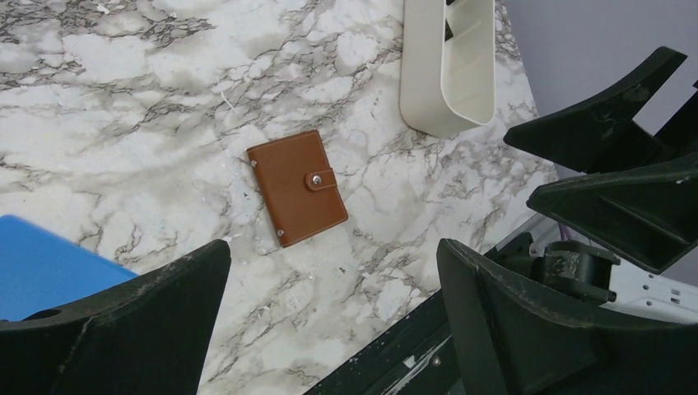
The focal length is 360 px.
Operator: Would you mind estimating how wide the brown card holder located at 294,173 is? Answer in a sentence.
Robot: The real-world width of the brown card holder located at 294,173 is close to 8.1cm.
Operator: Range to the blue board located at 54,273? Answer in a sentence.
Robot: The distance between the camera and the blue board located at 54,273 comes out to 26.0cm.
